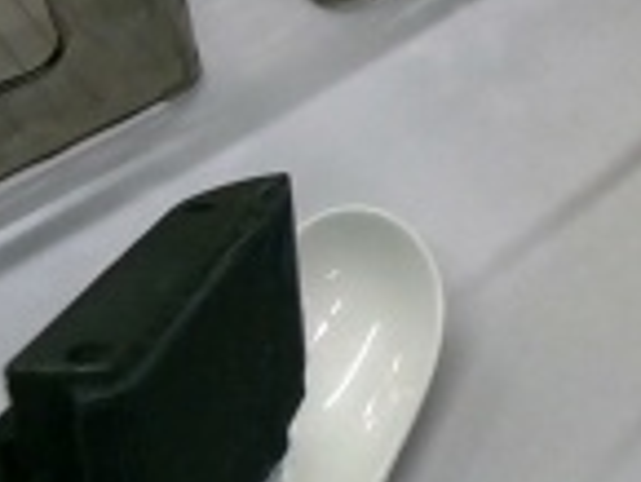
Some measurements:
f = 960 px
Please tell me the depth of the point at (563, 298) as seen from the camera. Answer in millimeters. 237 millimetres
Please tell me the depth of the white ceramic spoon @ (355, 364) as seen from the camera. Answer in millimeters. 233 millimetres
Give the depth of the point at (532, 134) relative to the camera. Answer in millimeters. 264 millimetres
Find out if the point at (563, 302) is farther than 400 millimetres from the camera no
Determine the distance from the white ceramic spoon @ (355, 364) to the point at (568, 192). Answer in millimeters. 74 millimetres
